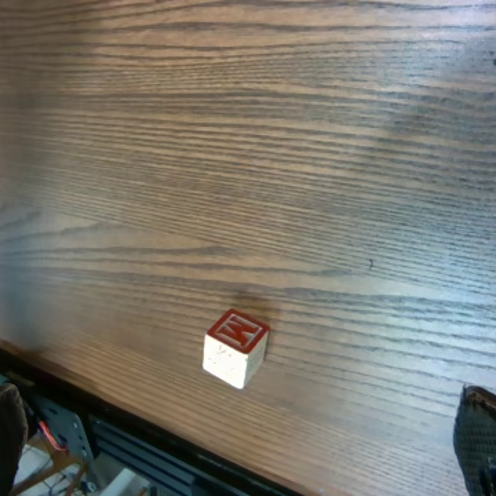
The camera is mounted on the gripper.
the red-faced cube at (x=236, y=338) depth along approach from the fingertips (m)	0.150
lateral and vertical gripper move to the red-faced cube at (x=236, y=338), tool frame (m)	left by 0.001 / down by 0.091
